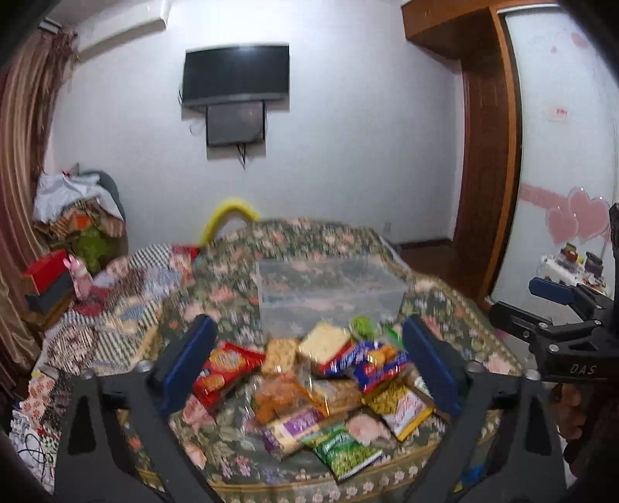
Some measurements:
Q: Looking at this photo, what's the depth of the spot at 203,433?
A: About 20.3 cm.
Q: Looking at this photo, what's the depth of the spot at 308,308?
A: About 34.9 cm.
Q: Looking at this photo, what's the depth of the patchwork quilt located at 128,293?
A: About 75.4 cm.
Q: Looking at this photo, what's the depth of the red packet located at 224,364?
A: About 29.0 cm.
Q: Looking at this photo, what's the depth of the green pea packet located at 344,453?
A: About 17.9 cm.
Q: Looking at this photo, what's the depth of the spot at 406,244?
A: About 219.0 cm.
